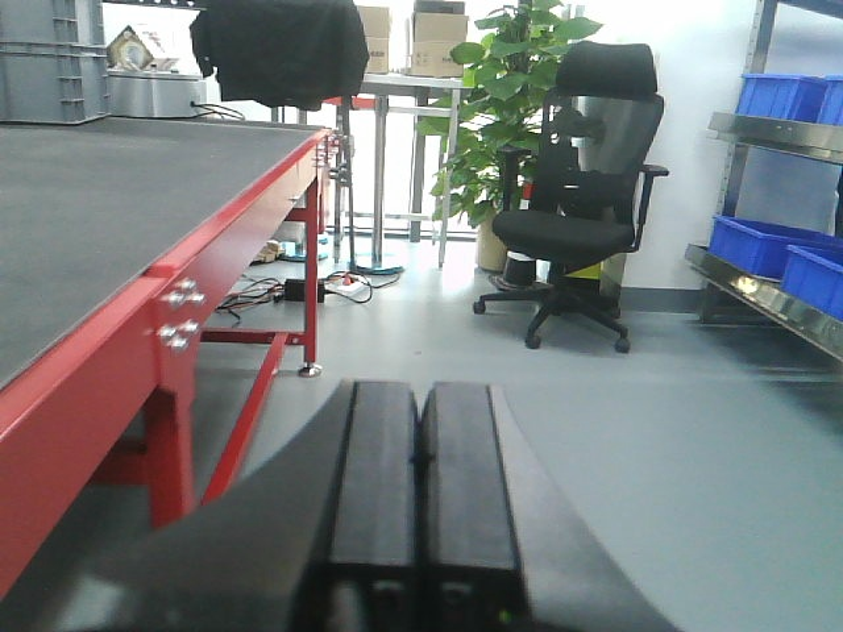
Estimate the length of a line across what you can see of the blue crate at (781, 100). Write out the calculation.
Actual size ~ 14.5 cm
Edges: (779, 117), (784, 75)
Apparent size = sqrt((784 - 779)**2 + (117 - 75)**2) = 42 px
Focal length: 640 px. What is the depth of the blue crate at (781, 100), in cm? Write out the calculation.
Depth = focal length * actual size / apparent size = 640 * 14.5 / 42 = 221.0 cm
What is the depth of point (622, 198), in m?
2.647
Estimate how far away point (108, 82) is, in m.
2.194
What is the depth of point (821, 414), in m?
2.095
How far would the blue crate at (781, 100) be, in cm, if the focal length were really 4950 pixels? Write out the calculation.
Depth = focal length * actual size / apparent size = 4950 * 14.5 / 42 = 1708.9 cm
